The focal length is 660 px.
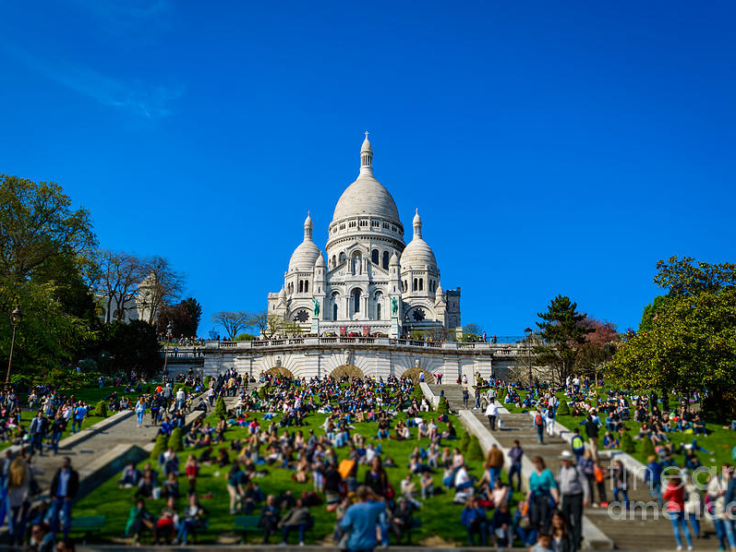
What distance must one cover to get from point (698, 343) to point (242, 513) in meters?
24.6

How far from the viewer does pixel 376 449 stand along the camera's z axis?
62.8 ft

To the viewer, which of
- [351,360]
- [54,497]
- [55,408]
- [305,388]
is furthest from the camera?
[351,360]

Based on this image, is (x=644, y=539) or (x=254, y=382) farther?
(x=254, y=382)

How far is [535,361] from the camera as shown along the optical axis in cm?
4796

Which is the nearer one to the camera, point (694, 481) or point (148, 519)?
point (148, 519)

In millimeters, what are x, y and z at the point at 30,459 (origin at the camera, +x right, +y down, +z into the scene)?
(-8250, 4476, 16112)

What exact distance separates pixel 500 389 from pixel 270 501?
2794 centimetres

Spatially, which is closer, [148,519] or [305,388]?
[148,519]

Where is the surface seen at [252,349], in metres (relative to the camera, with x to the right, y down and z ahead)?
(-8.43, 5.37, 48.36)

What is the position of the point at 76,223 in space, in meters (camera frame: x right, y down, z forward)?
(-18.63, -3.33, 42.18)

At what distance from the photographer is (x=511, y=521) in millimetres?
12853

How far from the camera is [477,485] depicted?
627 inches

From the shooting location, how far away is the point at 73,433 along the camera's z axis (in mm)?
23731

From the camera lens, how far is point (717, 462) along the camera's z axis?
2010 centimetres

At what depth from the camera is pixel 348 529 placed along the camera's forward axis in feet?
30.7

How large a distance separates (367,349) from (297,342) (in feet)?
16.7

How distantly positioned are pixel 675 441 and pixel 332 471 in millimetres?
13022

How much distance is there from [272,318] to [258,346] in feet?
101

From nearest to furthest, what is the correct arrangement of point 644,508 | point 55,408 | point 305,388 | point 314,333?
point 644,508 < point 55,408 < point 305,388 < point 314,333

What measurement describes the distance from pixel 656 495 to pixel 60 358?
36522 millimetres

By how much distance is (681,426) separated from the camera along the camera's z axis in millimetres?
25250

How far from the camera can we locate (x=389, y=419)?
26.6 meters
